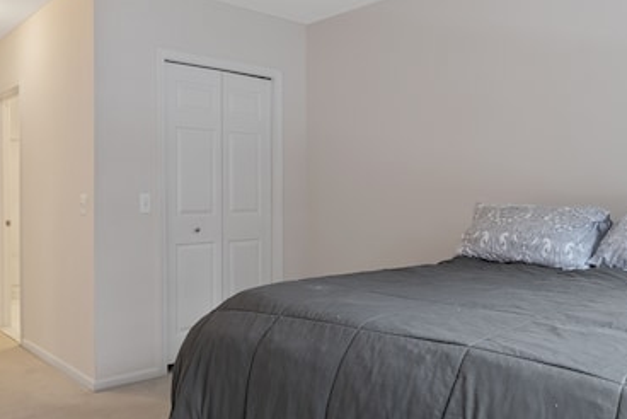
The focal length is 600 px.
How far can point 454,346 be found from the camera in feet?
4.25

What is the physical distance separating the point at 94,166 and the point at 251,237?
1236 millimetres

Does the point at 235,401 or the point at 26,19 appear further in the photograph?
the point at 26,19

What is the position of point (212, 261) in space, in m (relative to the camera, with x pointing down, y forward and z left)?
(0.34, 4.06, 0.67)

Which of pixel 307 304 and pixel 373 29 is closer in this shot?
pixel 307 304

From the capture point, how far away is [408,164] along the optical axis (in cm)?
377

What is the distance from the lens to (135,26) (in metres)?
3.57

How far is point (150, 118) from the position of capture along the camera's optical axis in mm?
3669

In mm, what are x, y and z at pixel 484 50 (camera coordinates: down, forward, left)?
(-909, 3305, -979)

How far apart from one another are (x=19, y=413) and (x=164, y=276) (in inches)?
41.0

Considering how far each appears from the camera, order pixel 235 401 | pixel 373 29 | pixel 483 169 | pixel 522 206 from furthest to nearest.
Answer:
pixel 373 29, pixel 483 169, pixel 522 206, pixel 235 401

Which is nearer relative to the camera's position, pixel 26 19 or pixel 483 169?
pixel 483 169

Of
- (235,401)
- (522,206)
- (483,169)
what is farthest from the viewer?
(483,169)

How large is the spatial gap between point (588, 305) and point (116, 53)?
291 centimetres

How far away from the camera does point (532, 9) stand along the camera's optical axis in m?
3.08

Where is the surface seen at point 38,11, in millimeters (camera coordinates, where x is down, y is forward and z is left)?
(-1344, 4100, 1847)

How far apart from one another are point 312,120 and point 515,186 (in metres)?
1.78

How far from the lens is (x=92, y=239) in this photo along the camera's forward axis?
3.46m

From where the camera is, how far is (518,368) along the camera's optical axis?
1.17 meters

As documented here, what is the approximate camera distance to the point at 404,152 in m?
3.79

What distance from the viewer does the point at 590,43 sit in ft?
9.34

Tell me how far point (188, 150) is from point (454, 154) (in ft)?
5.56

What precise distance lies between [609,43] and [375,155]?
1.63m
